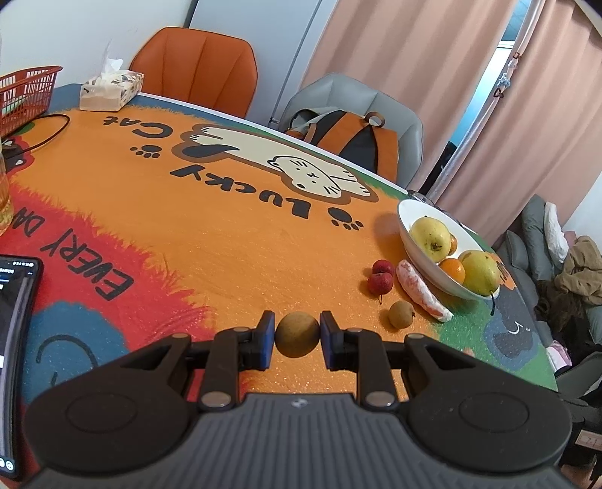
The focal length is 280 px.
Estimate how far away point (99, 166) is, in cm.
26.5
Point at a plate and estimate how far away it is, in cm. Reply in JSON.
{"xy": [410, 209], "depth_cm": 41.1}
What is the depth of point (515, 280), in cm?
153.0
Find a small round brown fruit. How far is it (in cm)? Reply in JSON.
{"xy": [297, 331], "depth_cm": 13.1}
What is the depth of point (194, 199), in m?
0.29
